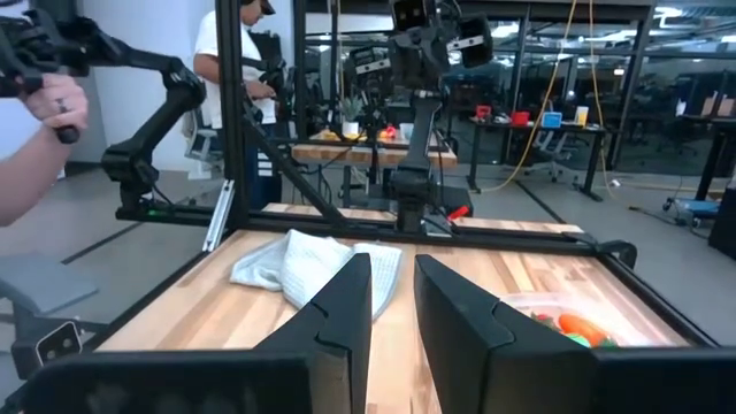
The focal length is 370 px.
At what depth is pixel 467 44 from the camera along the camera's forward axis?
506mm

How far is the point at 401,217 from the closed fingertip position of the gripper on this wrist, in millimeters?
660

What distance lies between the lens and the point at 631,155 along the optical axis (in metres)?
4.28

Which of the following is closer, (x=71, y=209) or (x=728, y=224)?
(x=728, y=224)

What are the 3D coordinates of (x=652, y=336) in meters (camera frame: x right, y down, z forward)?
(0.381, 0.173, 0.493)

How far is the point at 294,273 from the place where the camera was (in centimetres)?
55.9

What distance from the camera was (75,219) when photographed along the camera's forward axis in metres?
3.01

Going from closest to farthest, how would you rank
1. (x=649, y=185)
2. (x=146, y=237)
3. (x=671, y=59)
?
(x=146, y=237) < (x=671, y=59) < (x=649, y=185)

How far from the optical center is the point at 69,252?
2.46 metres

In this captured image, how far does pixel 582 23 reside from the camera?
152.74 inches

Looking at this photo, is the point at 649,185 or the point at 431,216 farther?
the point at 649,185

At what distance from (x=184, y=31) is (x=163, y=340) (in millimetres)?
3945

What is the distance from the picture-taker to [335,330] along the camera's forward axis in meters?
0.06

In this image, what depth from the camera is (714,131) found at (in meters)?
3.39

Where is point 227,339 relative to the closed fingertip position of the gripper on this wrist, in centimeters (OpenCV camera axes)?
(-18.0, 14.4, 34.7)

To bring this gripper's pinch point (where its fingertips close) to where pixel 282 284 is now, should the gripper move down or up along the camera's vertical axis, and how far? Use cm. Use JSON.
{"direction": "down", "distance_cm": 9.7}

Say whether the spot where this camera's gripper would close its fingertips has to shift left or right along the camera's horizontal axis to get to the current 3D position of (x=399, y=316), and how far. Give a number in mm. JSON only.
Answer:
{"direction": "right", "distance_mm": 36}

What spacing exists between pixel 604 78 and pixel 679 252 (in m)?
2.15

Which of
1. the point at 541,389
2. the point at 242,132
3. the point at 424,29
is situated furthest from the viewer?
the point at 242,132

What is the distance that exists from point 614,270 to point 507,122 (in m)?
3.43

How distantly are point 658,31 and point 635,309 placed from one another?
4.72 meters

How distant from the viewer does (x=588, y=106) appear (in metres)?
4.05

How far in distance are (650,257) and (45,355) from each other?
329.9 centimetres

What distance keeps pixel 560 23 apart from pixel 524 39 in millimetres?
385

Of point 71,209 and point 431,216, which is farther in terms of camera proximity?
point 71,209

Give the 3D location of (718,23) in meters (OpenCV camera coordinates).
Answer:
(3.624, -1.880, 3.831)

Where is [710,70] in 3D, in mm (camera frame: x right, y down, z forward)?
(3630, -1431, 3915)
